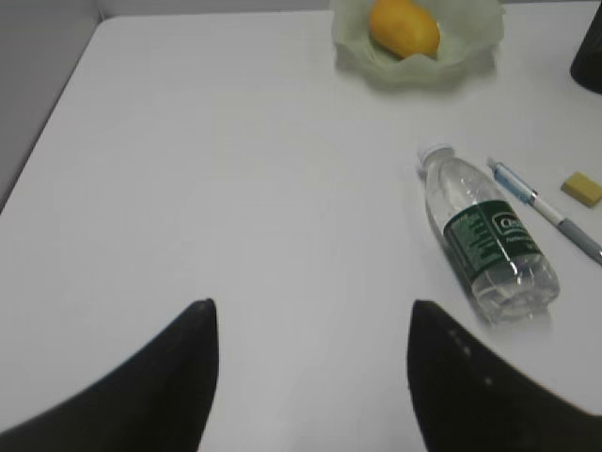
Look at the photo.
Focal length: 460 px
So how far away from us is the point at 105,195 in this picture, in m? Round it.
I'd estimate 0.47 m.
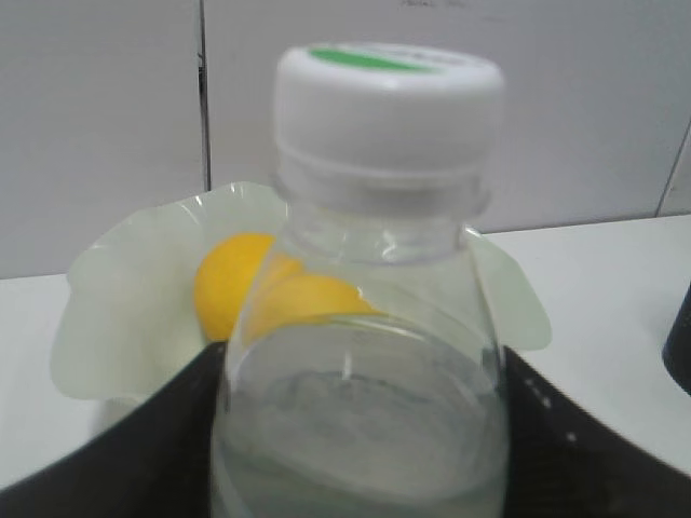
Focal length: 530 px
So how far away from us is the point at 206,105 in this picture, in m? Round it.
I'd estimate 0.32 m.
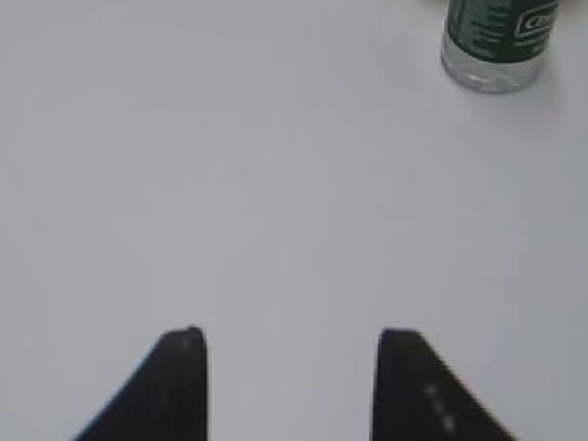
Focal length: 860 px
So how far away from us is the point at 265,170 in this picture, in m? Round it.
I'd estimate 0.46 m.
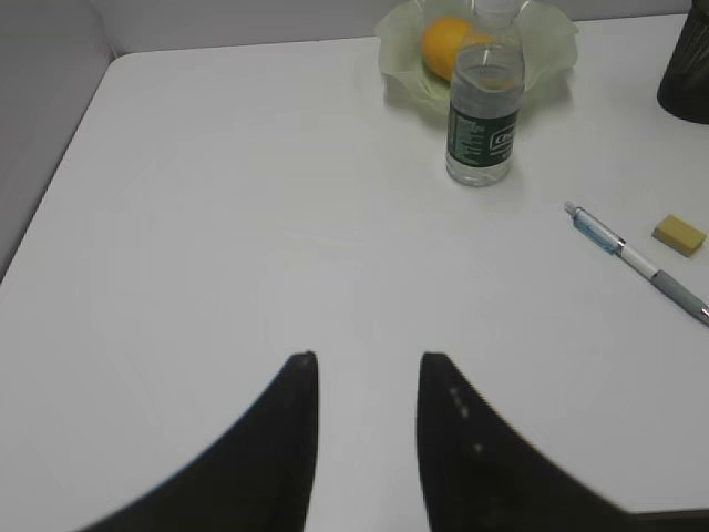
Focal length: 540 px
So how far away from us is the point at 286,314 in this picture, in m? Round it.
I'd estimate 0.42 m.
